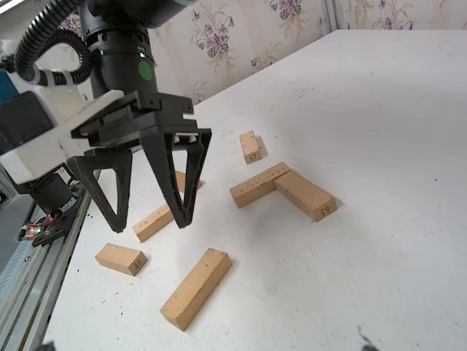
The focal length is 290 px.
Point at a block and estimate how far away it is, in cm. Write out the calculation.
Location: (191, 294)
Edges: (170, 322), (222, 252)
Size in the image = √((222 - 170)² + (322 - 252)²) = 87 px
Physical size ≈ 7.7 cm
Distance = focal length × physical size / size in the image = 290 × 7.7 / 87 = 25.7 cm
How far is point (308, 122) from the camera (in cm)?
44.8
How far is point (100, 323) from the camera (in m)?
0.311
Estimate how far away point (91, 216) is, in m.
0.558
